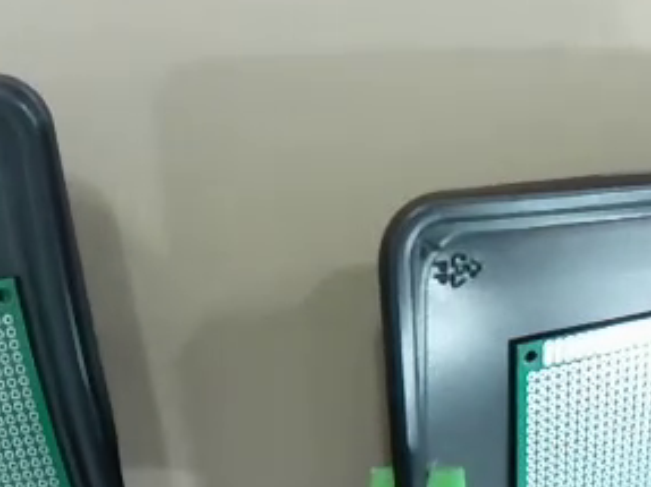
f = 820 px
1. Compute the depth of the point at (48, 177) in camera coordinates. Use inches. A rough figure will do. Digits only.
5
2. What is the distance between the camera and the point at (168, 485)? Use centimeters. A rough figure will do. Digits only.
17
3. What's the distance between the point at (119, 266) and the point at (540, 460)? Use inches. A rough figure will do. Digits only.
4
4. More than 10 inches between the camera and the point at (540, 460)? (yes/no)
No.
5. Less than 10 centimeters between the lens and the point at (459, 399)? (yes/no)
No.
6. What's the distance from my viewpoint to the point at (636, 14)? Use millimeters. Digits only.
165
